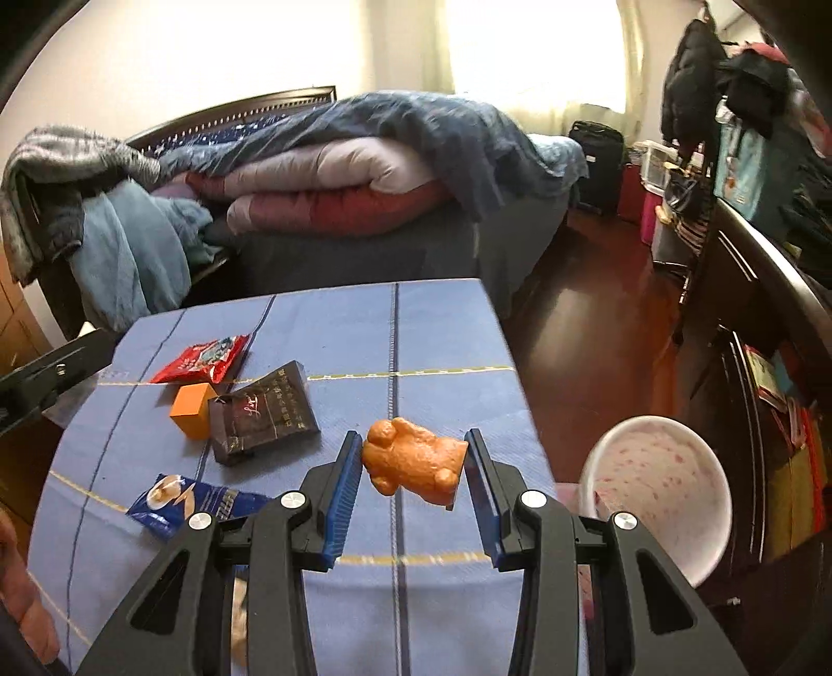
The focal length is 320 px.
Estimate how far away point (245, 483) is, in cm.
20.3
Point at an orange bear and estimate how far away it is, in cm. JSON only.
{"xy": [411, 460], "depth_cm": 10.5}
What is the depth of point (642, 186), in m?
1.65
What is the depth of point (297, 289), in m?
0.64
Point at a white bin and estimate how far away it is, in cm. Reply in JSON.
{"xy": [661, 489], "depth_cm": 32.8}
